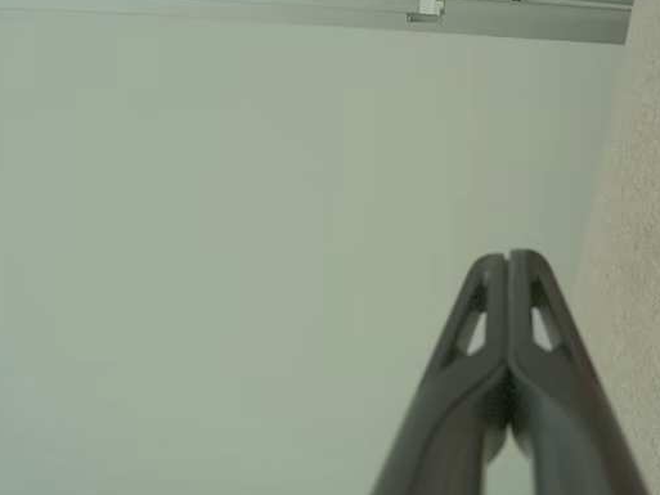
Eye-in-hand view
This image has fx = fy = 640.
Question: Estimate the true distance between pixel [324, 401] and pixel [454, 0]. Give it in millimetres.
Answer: 634 mm

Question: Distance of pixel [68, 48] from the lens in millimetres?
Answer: 739 mm

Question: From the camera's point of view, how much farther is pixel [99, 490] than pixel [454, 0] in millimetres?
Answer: 525 mm

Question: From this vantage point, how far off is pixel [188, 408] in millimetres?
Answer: 1050 mm

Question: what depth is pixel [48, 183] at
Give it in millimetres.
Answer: 839 mm

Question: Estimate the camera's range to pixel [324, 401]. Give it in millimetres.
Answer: 1021 mm

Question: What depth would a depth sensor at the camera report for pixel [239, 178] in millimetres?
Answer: 809 mm

